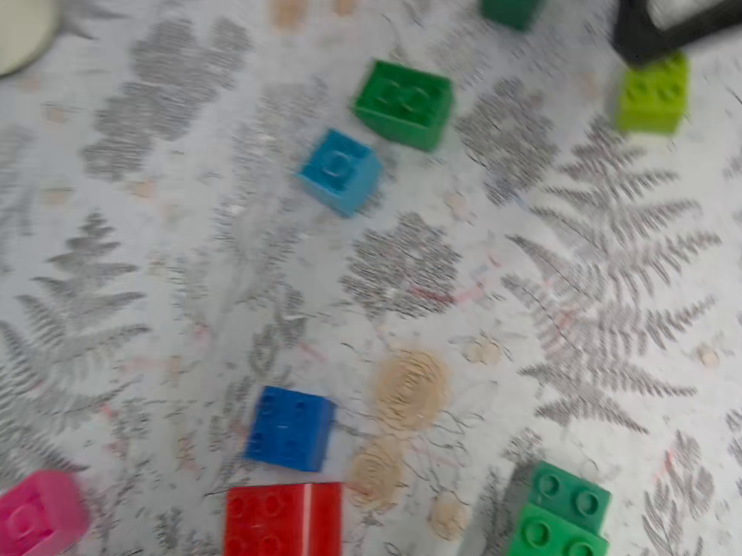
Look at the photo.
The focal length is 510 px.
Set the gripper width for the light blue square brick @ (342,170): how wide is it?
around 1.5 inches
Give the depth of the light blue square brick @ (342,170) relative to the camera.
around 10.6 inches
